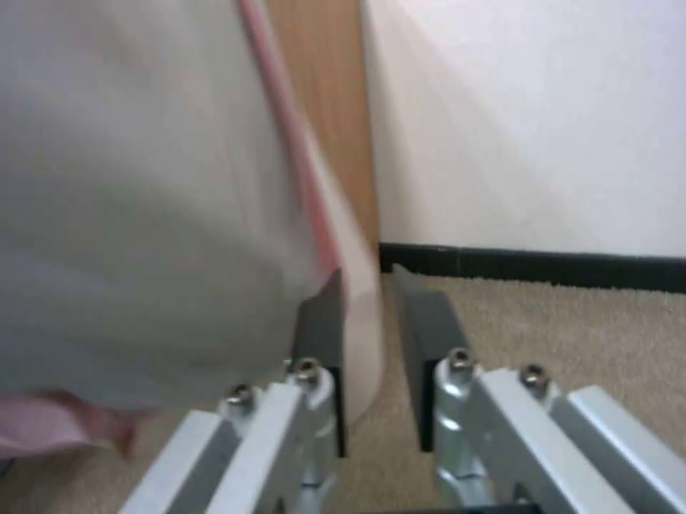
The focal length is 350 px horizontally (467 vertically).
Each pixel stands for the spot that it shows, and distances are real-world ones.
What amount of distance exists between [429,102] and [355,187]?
0.17 metres

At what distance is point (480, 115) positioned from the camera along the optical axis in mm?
562

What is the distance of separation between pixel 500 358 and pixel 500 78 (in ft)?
1.08

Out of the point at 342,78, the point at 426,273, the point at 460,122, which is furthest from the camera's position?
the point at 426,273

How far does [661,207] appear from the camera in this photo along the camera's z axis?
1.762ft

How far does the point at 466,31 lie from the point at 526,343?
1.248 feet

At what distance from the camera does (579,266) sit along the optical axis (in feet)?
2.00

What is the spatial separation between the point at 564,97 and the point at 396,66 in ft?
0.84

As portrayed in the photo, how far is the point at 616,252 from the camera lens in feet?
1.93

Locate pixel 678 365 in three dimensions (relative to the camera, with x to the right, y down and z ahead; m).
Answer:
(0.484, 0.117, 0.492)

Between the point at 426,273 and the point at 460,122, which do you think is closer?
the point at 460,122

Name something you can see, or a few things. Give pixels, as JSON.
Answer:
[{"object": "trash can", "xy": [358, 314]}, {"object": "bag", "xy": [143, 213]}]

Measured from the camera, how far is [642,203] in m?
0.54

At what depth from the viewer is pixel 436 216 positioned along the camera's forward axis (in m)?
0.67

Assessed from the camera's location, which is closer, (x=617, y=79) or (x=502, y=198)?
(x=617, y=79)

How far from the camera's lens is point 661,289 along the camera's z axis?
578 millimetres

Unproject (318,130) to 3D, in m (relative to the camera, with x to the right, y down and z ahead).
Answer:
(-0.029, -0.113, 0.413)

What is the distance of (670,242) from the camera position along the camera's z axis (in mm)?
555
